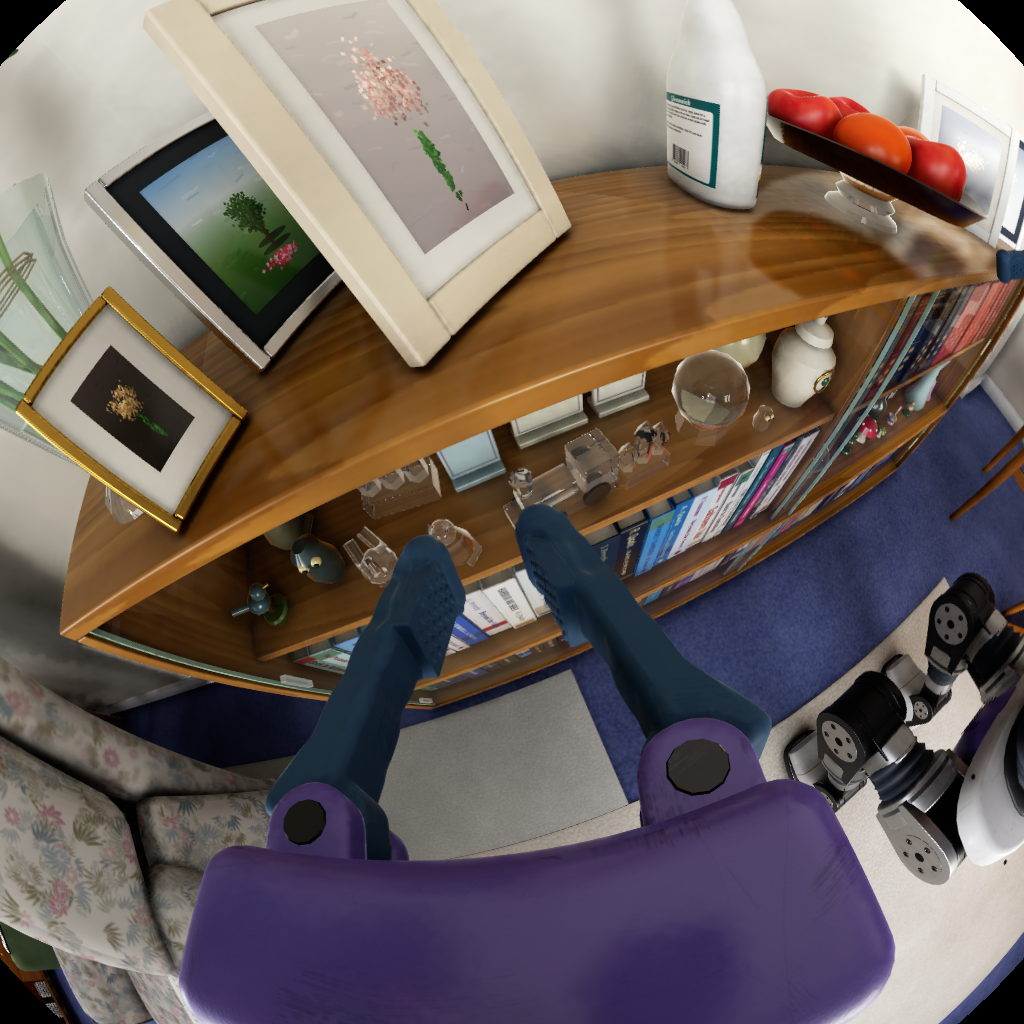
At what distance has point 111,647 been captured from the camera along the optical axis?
18.9 cm

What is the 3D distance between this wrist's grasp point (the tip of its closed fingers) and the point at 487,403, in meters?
0.063

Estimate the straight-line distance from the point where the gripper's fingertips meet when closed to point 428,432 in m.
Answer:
0.059

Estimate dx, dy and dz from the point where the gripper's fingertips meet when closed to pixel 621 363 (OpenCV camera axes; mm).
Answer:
(55, -79, 29)

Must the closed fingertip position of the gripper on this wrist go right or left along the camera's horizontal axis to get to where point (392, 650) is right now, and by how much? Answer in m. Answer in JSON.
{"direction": "left", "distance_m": 0.022}

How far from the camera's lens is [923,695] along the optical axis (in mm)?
513

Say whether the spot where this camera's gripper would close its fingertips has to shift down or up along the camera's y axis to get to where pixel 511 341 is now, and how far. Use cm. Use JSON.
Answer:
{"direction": "up", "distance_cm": 9.2}

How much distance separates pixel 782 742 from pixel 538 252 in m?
1.000

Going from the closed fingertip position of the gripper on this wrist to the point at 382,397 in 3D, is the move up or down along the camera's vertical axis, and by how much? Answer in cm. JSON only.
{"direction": "up", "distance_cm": 6.6}

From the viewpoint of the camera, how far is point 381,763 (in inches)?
2.99

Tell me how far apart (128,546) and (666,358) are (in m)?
0.311

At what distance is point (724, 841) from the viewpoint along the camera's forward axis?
2.8 centimetres

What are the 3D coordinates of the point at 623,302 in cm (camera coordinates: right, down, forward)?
(5.4, -10.1, 17.5)

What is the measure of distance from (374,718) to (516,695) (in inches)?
33.26

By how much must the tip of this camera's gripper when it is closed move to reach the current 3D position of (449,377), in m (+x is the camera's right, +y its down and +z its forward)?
(-0.019, -0.073, 0.033)

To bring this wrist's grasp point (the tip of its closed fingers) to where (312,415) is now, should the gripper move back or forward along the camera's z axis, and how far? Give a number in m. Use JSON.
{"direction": "forward", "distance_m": 0.040}

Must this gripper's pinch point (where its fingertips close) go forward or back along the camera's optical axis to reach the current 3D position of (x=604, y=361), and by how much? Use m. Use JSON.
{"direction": "forward", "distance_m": 0.025}

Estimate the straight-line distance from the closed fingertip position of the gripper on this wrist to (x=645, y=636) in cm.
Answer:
6.9

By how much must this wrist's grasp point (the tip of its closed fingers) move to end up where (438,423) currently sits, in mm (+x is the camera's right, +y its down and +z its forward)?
(-22, -51, 23)

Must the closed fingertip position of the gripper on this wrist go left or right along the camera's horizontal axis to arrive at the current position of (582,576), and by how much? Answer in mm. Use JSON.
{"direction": "right", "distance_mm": 24}
